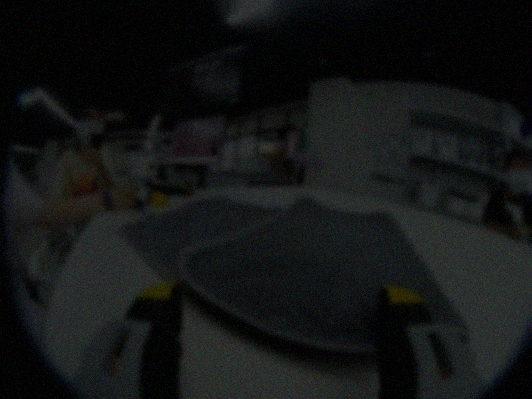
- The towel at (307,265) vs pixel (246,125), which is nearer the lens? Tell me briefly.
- Going with the towel at (307,265).
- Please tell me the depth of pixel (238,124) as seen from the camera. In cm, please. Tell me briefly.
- Close to 526.8 cm.
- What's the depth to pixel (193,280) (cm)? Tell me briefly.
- Maybe 12.0 cm.
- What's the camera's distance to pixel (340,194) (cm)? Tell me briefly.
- 94.8 cm.
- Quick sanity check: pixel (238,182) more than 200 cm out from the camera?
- yes
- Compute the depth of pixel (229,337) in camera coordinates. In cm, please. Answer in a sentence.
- I'd estimate 9.3 cm.
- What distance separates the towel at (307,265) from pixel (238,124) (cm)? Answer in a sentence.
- My estimate is 598.2 cm.
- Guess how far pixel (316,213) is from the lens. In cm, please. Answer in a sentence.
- Its depth is about 35.4 cm.
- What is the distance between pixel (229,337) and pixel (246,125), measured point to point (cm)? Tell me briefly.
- Roughly 568.3 cm.
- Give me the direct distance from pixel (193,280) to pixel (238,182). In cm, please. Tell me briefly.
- Around 237.9 cm.
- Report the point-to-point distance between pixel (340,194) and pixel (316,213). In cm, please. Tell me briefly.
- approx 66.2 cm
